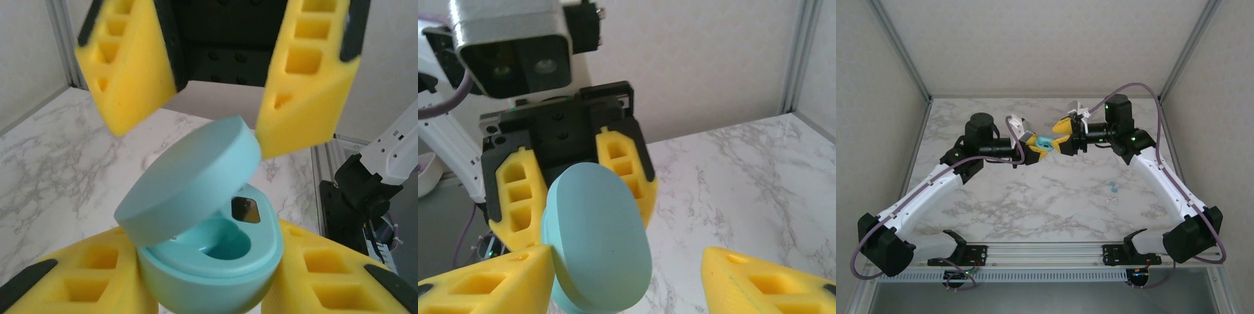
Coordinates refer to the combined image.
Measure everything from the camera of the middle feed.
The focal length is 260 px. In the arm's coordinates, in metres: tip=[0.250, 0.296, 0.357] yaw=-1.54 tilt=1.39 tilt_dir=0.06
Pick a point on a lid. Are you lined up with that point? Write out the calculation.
Lid: pixel (597, 242)
Spot straight below the gripper: (627, 257)
Error right in the image: about -0.008 m
Error up in the image: about -0.001 m
Image right, in the arm's axes = (cos(yaw), sin(yaw)) = (cos(-1.54), sin(-1.54)) = (0.031, -1.000)
Image up, in the arm's axes = (-sin(yaw), cos(yaw)) = (1.000, 0.031)
Move = error right * image right + error up * image up = -0.008 * (0.031, -1.000) + (-0.001) * (1.000, 0.031) = (-0.001, 0.008) m
Target = tip + move = (0.250, 0.296) + (-0.001, 0.008) = (0.249, 0.304) m
Length of the move = sqrt((-0.001)^2 + 0.008^2) = 0.008 m
Lined up (within 0.02 m)? 0.008 < 0.02, so yes
